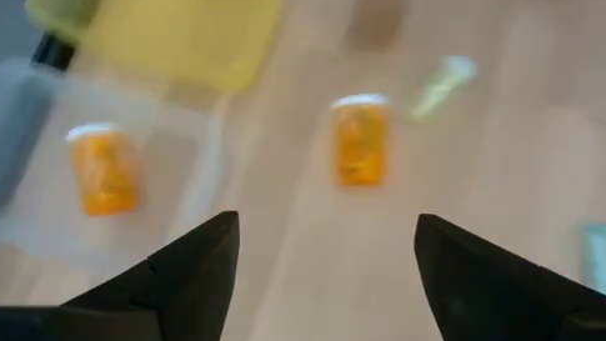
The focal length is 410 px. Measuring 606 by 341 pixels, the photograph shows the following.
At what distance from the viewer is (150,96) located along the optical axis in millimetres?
359

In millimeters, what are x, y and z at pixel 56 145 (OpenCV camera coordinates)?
(-217, -22, 349)

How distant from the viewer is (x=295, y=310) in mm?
322

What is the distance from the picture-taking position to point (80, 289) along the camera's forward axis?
0.325 metres

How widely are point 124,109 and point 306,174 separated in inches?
6.83

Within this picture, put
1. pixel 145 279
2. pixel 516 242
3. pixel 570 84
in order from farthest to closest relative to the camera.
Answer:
1. pixel 570 84
2. pixel 516 242
3. pixel 145 279

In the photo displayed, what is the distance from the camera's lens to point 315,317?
0.321 metres

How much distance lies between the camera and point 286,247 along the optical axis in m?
0.332

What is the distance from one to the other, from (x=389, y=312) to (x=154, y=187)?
0.219 m

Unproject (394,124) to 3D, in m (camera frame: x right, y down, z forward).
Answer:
(0.079, -0.040, 0.353)

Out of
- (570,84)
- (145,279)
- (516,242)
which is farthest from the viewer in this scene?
(570,84)

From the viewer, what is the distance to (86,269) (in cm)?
32.9

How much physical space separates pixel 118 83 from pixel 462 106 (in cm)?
31.0

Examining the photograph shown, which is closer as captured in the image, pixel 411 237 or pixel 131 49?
pixel 411 237

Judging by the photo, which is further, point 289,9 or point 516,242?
point 289,9

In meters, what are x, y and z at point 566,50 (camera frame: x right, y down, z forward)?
(0.238, -0.108, 0.367)

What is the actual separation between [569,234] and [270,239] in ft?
0.800

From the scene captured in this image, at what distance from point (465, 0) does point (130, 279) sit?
0.399m

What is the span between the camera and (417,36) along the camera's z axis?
0.370 metres

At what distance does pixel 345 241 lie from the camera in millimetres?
333

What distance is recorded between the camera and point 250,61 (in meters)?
0.359

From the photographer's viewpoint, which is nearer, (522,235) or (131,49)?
(522,235)

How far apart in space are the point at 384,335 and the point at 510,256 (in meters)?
0.267
